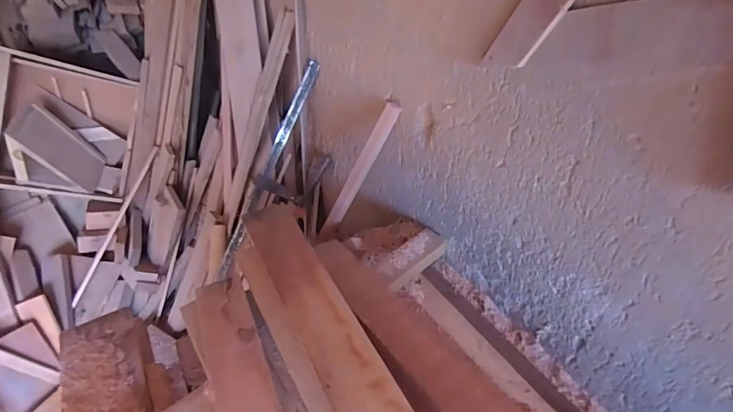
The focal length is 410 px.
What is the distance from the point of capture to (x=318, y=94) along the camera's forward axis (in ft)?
3.87

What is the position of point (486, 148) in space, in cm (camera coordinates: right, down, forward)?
(20.0, -9.6, 68.8)

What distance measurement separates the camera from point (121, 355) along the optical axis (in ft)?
2.26

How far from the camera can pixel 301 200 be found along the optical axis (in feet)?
4.17

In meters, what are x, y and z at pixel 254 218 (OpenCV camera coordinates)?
(-0.199, 0.022, 0.733)

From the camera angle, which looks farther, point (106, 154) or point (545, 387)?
point (106, 154)

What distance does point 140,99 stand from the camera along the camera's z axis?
1505 millimetres

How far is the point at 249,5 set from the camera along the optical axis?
4.001ft

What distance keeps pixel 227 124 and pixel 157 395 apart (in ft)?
2.97

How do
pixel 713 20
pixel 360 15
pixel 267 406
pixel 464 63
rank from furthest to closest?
pixel 360 15, pixel 464 63, pixel 267 406, pixel 713 20

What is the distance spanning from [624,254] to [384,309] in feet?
1.12

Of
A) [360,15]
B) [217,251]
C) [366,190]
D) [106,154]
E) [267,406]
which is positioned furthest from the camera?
[106,154]

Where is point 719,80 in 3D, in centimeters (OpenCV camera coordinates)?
(33.7, -12.0, 39.4)

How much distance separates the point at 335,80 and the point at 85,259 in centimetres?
111.8

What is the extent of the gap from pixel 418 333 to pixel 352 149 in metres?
0.61

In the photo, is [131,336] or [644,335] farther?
[131,336]

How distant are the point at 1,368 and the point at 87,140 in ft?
2.68

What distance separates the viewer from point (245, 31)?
1234 mm

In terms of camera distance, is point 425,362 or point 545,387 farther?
point 545,387

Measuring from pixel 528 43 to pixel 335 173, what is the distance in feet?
2.56

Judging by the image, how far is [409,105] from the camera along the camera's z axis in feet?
2.75

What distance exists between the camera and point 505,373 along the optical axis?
0.82 meters

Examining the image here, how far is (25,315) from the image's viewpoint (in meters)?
1.32
